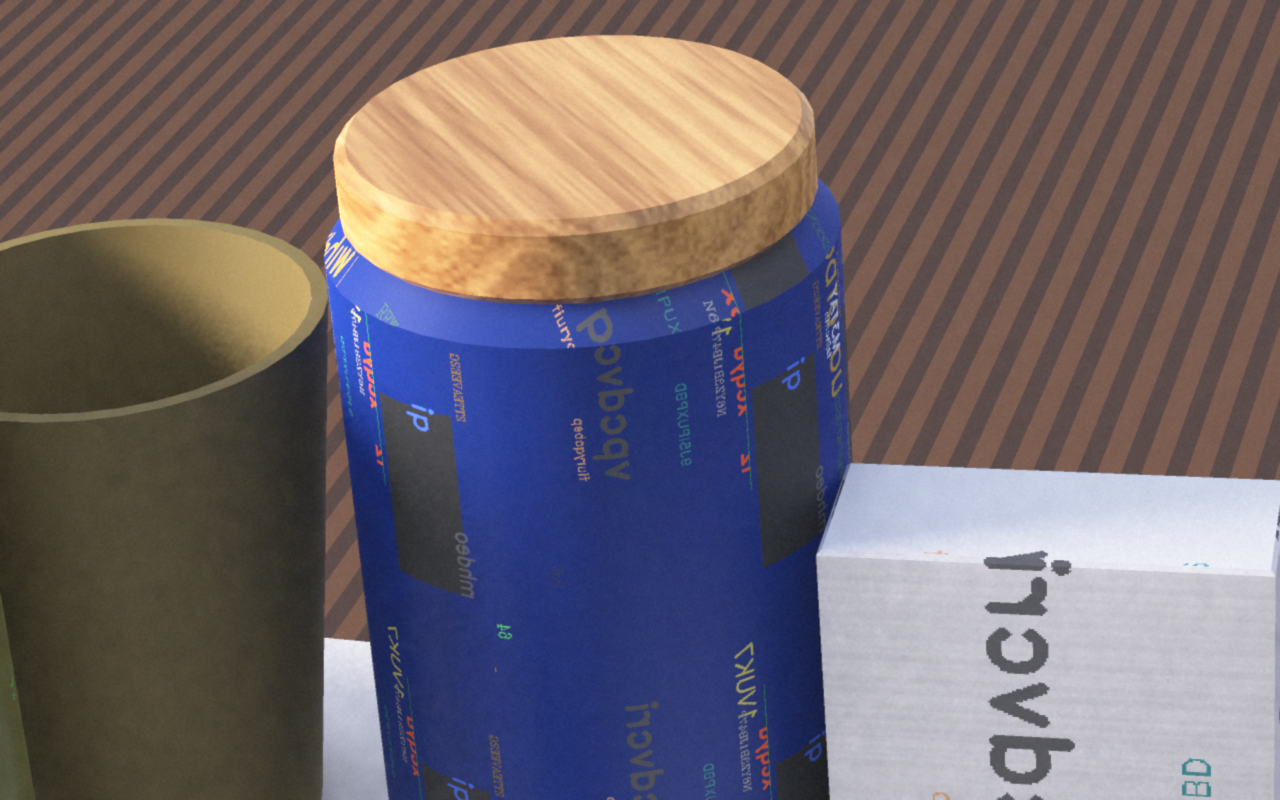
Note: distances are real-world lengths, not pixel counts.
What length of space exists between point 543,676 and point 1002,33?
2.12m

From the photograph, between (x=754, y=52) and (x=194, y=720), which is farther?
(x=754, y=52)

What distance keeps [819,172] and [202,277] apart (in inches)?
71.67

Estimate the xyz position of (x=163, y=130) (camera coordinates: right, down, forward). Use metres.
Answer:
(-0.330, -0.187, 2.671)

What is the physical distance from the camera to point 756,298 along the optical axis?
0.62m

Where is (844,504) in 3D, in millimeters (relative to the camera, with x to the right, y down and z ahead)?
(34, 17, 644)

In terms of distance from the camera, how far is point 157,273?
72.8 cm

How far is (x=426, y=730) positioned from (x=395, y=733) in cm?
1.3

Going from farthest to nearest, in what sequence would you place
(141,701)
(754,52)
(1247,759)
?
(754,52), (141,701), (1247,759)

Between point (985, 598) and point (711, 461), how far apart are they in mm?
50

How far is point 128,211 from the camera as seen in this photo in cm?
255.3

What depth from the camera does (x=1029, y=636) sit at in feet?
2.07

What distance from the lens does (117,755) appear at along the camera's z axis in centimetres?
69.6

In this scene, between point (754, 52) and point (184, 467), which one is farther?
point (754, 52)

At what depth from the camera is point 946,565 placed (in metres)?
0.63

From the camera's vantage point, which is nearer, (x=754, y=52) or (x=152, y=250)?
(x=152, y=250)

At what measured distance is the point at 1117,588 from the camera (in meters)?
0.62

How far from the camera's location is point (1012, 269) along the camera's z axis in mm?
2381

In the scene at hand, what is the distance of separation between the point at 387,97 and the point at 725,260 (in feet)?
0.24

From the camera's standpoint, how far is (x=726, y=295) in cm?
61.8

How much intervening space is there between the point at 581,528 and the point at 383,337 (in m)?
0.04

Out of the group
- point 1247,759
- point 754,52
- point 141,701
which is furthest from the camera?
point 754,52

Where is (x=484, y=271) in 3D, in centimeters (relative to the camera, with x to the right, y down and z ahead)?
(-2.5, -2.0, 61.1)
